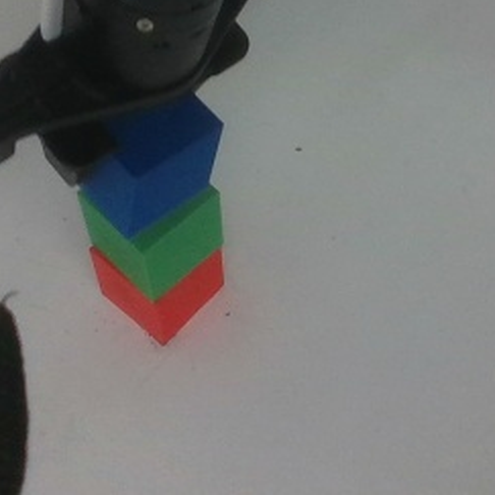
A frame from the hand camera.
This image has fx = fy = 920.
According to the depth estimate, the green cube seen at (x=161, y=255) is 44.7 cm from the camera.
